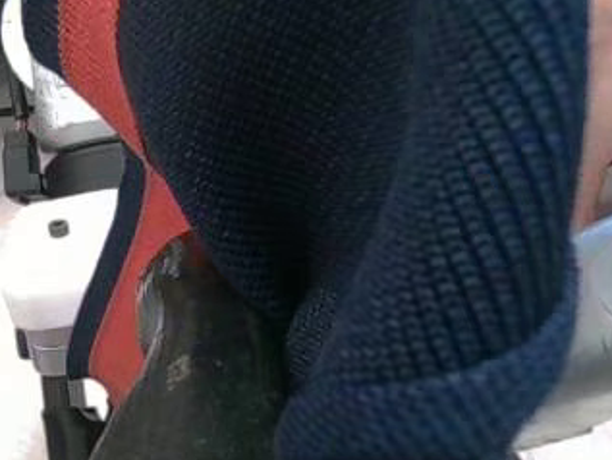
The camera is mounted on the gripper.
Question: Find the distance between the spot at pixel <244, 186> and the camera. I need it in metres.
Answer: I'd say 0.070 m.

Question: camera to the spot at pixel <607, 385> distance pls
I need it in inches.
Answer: It's about 13.4 in away.

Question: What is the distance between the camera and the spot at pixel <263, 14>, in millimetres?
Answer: The spot at pixel <263, 14> sits about 64 mm away.

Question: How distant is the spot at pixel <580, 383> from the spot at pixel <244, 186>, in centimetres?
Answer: It's about 30.7 cm.

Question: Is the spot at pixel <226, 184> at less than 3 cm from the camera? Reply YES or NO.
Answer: NO

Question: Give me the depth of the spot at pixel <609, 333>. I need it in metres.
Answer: 0.333 m.

